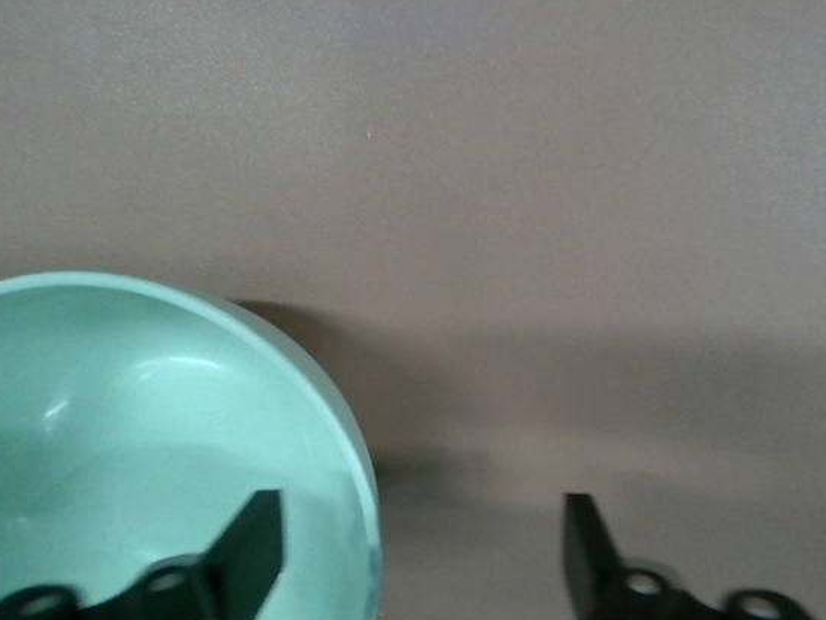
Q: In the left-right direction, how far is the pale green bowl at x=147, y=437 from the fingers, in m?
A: Left by 0.09 meters
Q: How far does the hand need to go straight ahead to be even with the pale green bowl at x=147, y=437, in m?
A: 0.02 meters
